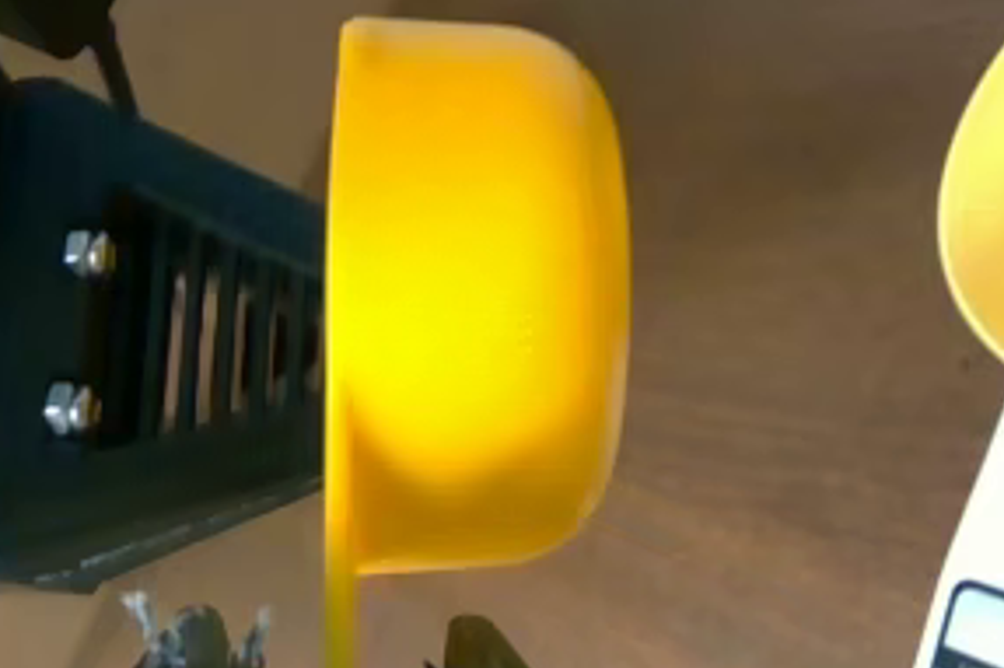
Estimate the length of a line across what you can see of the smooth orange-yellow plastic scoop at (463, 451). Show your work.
Actual span ≈ 2.9 cm
Endpoints: (327, 451), (613, 451)
Span in the image = 613 - 327 = 286 px
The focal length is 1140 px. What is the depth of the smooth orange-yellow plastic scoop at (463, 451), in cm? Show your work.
Depth = focal length * actual span / span in the image = 1140 * 2.9 / 286 = 11.6 cm
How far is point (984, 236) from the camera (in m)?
0.25
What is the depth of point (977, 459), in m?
0.31
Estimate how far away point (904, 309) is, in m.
0.36
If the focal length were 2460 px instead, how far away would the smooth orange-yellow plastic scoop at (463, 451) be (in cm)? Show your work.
Depth = focal length * actual span / span in the image = 2460 * 2.9 / 286 = 24.9 cm
